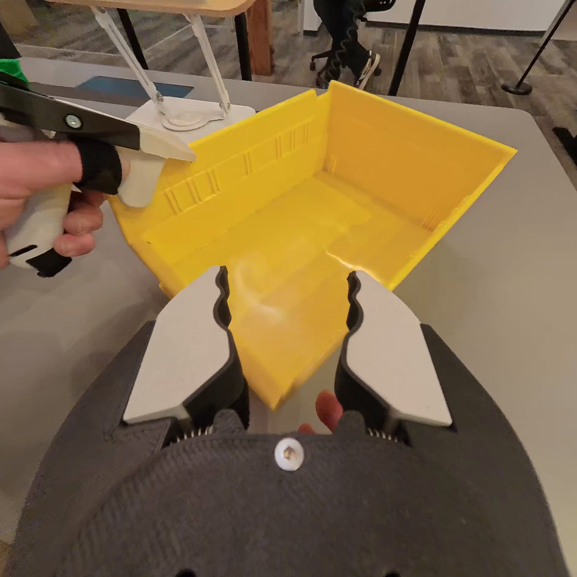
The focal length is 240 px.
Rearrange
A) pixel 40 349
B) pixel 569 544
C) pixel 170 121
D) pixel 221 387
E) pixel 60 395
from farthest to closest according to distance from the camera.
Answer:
pixel 170 121 → pixel 40 349 → pixel 60 395 → pixel 569 544 → pixel 221 387

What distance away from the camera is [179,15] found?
137.27 inches

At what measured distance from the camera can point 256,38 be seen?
211.7 cm

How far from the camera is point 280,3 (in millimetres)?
3892

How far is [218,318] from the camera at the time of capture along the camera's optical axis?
0.298 ft

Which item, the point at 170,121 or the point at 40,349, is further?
the point at 170,121

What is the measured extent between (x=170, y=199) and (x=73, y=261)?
0.154 m

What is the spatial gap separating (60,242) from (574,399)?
0.422 meters

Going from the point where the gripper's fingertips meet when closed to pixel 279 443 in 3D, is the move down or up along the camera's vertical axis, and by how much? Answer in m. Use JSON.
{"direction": "down", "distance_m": 0.043}

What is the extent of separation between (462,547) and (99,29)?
509.0 cm

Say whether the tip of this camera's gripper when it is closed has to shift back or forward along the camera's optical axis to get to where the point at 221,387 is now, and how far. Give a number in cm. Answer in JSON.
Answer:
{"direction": "back", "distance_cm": 7.6}

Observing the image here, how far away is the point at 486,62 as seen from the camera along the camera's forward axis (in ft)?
8.442

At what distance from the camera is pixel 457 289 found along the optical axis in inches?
10.19

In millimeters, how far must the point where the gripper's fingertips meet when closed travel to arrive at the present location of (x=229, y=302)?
123

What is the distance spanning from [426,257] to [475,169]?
3.70 inches

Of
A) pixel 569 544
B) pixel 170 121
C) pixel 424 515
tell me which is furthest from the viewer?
pixel 170 121

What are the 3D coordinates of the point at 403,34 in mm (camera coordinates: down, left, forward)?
(-3208, -1457, 3060)

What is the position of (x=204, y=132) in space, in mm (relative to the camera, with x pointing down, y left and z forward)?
(-275, 148, 425)

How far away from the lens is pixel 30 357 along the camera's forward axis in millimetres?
219

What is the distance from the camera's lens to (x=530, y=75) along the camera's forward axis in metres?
2.393

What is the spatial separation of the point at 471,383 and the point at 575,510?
21.2 cm

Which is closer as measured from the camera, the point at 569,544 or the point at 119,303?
the point at 569,544

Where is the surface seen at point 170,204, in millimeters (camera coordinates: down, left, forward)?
(-79, 112, 229)

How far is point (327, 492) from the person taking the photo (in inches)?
1.74

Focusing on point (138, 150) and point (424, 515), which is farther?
point (138, 150)

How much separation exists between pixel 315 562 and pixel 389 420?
34 mm

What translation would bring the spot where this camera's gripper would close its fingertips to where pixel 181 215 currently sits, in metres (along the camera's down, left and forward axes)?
(-0.064, 0.108, 0.100)
